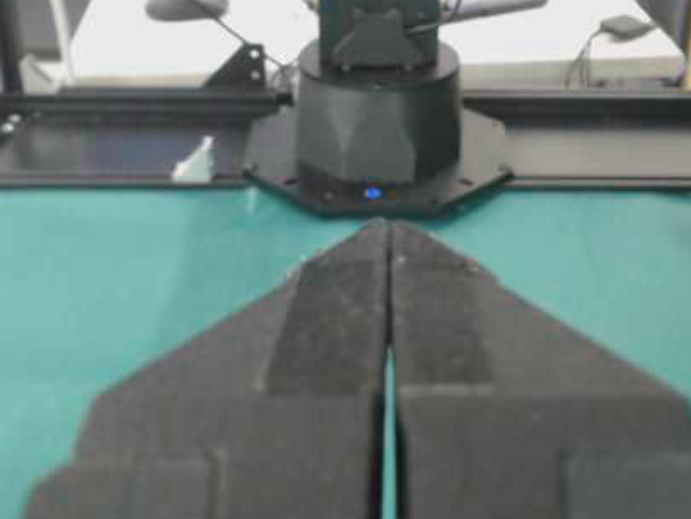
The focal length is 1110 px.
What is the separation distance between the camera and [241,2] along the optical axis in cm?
119.0

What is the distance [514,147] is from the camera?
86.9 centimetres

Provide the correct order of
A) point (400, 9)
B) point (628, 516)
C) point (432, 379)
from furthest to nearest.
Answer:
point (400, 9) → point (432, 379) → point (628, 516)

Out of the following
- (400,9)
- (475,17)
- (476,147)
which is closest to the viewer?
(400,9)

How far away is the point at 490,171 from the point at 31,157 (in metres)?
0.355

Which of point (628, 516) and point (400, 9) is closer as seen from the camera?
point (628, 516)

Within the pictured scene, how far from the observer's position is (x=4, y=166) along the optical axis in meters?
0.854

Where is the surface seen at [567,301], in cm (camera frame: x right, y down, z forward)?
(13.7, 2.6, 68.3)

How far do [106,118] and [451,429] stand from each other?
0.870 m

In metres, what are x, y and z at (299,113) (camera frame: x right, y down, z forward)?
(-0.033, -0.104, 0.788)

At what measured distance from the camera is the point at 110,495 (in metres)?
0.082

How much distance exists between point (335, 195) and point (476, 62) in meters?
0.333

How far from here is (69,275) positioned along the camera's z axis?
716 millimetres

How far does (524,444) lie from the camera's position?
8.8cm

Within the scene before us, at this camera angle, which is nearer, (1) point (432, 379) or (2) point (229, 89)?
(1) point (432, 379)

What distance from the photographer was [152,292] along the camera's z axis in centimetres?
69.5

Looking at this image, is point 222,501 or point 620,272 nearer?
point 222,501

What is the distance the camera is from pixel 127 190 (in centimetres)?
81.3

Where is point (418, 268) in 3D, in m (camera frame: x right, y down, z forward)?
(0.009, 0.001, 0.132)

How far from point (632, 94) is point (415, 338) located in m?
0.853

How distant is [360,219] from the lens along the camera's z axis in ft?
2.499

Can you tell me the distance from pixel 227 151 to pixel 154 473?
793mm

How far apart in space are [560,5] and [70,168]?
0.584 m
